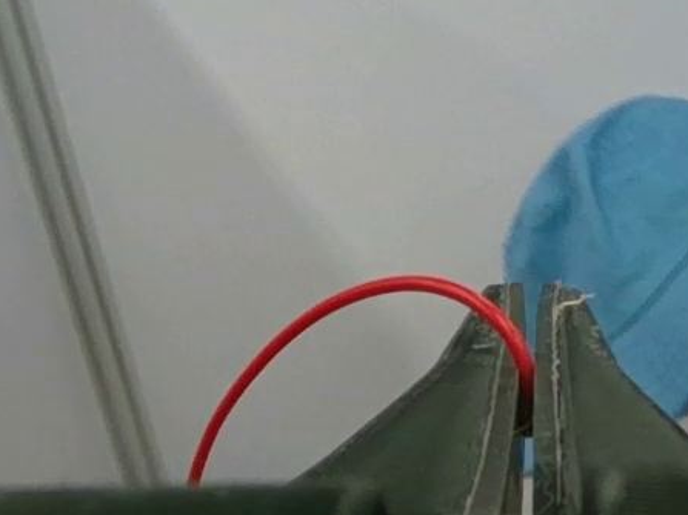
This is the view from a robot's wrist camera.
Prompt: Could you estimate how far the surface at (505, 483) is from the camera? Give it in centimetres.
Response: 8.8 centimetres

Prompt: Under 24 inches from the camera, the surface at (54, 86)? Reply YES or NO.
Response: NO

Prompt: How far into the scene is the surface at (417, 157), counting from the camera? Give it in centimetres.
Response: 75.3 centimetres

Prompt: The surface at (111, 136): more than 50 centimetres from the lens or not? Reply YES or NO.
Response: YES

